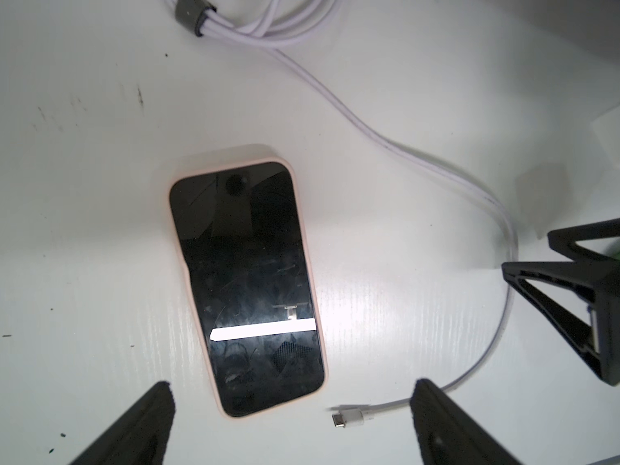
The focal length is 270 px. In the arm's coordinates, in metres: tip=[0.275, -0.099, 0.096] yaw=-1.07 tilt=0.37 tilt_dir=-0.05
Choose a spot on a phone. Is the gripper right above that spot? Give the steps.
Phone: at (234, 208)
Going straight down, the gripper lands at: (269, 304)
Offset right in the image: about -0.019 m
Offset up in the image: about 0.056 m
Image right, in the arm's axes = (cos(yaw), sin(yaw)) = (cos(-1.07), sin(-1.07)) = (0.480, -0.877)
Image up, in the arm's axes = (-sin(yaw), cos(yaw)) = (0.877, 0.480)
Move = offset right * image right + offset up * image up = -0.019 * (0.480, -0.877) + 0.056 * (0.877, 0.480) = (0.040, 0.044) m
New position = tip + move = (0.275, -0.099) + (0.040, 0.044) = (0.315, -0.055) m
Distance to move = sqrt(0.040^2 + 0.044^2) = 0.059 m
Lined up (within 0.02 m)? 0.059 >= 0.02, so no
